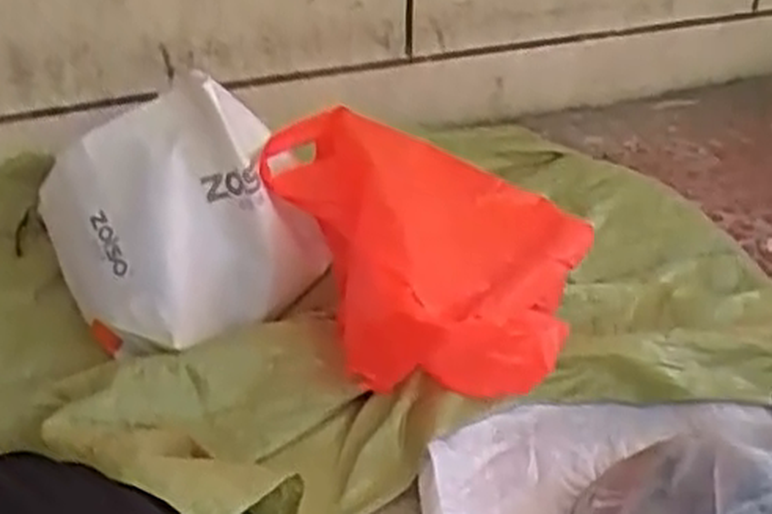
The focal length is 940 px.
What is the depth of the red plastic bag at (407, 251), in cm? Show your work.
Opposite edges: (270, 138), (552, 370)
Real size ~ 37.2 cm
Size in pixels = sqrt((552 - 270)**2 + (370 - 138)**2) = 365 px
Distance = focal length * real size / size in pixels = 940 * 37.2 / 365 = 95.8 cm
